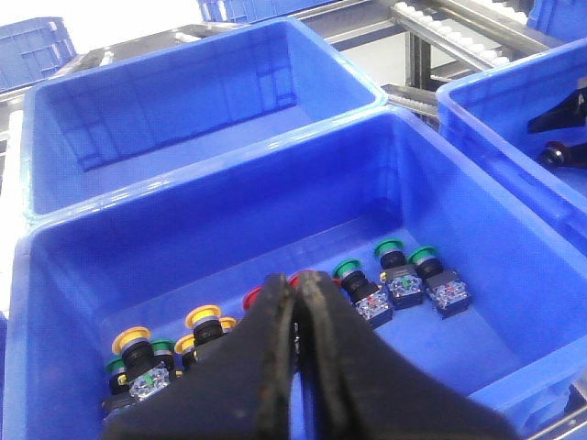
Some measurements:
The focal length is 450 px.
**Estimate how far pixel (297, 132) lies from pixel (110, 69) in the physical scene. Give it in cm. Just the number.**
35.7

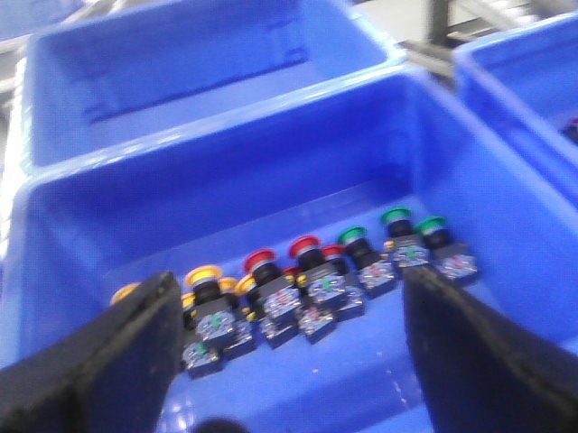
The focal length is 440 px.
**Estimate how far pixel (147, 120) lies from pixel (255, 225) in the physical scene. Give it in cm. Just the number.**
30.7

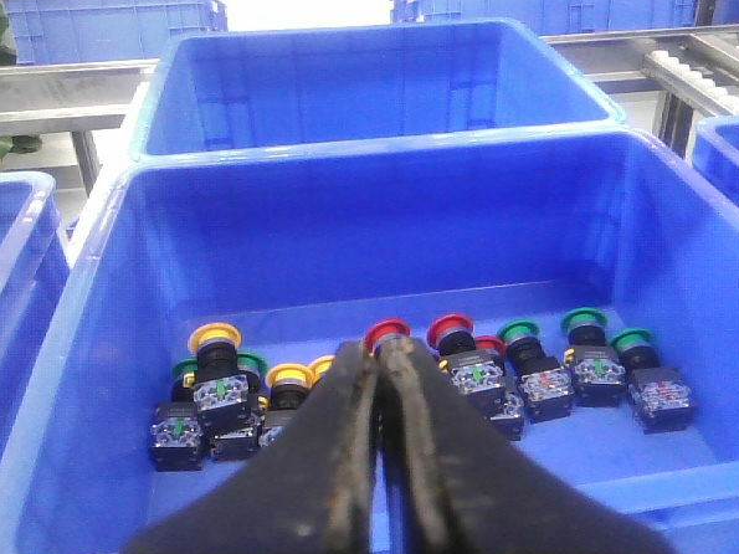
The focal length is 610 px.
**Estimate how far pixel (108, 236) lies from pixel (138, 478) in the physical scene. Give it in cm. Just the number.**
15.8

